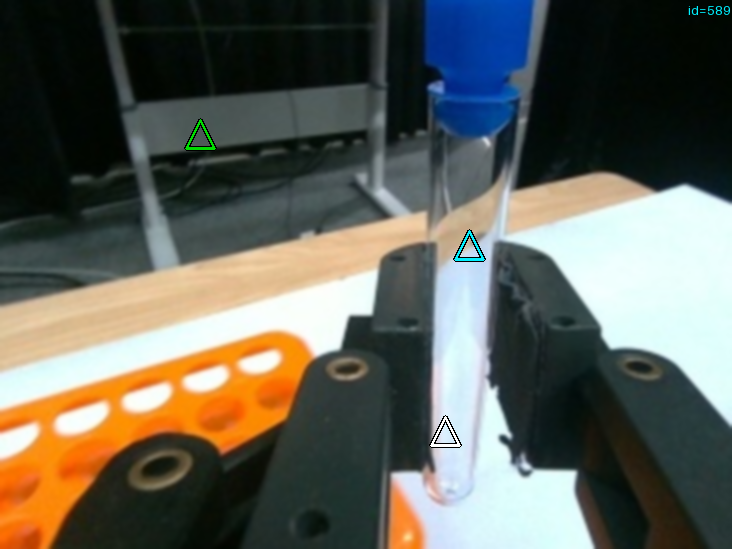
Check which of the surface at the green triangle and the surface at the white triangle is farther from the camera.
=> the surface at the green triangle
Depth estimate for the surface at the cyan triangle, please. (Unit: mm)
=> 75mm
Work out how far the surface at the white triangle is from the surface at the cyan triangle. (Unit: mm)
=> 37mm
